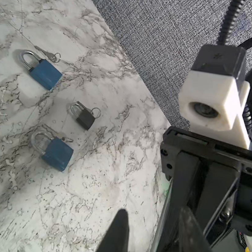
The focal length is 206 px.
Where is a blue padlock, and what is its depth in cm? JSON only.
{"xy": [45, 75], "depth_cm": 34.4}
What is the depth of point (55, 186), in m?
0.287
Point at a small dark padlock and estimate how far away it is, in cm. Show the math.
Pixel: (85, 118)
Opposite edges: (72, 104), (92, 123)
Apparent size = √((92 - 72)² + (123 - 104)²) = 28 px
True size ≈ 5.1 cm
Depth = focal length × true size / apparent size = 206 × 5.1 / 28 = 37.5 cm
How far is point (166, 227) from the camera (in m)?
0.144
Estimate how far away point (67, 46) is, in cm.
45.6
